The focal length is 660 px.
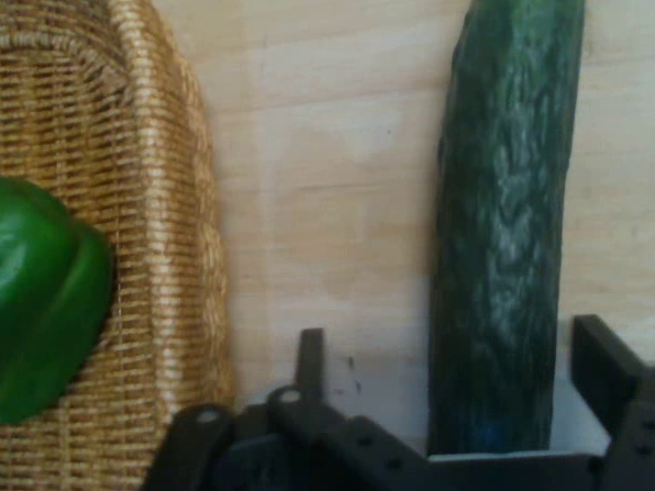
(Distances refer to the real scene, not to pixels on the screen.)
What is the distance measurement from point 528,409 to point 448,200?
0.208 feet

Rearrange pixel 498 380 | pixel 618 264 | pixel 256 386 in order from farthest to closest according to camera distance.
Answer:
pixel 256 386
pixel 618 264
pixel 498 380

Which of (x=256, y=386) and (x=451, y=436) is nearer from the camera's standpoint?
(x=451, y=436)

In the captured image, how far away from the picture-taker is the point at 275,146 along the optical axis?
0.25m

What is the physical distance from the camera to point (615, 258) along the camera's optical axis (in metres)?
0.21

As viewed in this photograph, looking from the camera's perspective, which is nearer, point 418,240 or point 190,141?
point 190,141

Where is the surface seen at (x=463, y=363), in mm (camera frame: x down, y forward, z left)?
(34, 191, -39)

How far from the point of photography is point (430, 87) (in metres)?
0.23

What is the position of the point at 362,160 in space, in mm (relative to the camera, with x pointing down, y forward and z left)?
(-31, 239, -12)

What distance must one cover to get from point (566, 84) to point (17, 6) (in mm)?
230

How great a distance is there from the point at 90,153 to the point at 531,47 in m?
0.18

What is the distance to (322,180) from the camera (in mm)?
243

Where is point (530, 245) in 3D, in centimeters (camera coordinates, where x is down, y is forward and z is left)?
(0.0, 18.7, -5.7)

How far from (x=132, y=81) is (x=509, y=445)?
14.3 centimetres

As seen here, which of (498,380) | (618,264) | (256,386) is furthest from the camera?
(256,386)

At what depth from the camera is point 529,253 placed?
187 mm

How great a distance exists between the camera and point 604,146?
0.21m

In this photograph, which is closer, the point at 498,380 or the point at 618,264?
the point at 498,380

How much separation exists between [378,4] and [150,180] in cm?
11.5

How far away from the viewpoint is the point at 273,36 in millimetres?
255

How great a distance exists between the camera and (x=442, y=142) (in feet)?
0.68

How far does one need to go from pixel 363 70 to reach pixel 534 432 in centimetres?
13.5

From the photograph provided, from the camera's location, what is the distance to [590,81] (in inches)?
8.53
